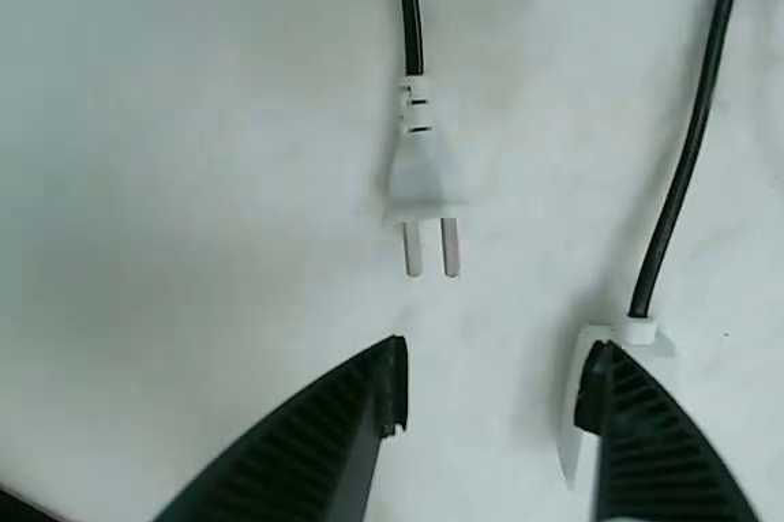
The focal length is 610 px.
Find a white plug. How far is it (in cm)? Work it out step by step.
Pixel: (426, 191)
Edge pixels: (390, 174), (459, 178)
Size in the image = √((459 - 390)² + (178 - 174)²) = 69 px
Real size ≈ 1.9 cm
Depth = focal length · real size / size in the image = 610 · 1.9 / 69 = 16.8 cm
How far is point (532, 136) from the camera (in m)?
0.166
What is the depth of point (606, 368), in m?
0.120
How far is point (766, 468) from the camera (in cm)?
20.9
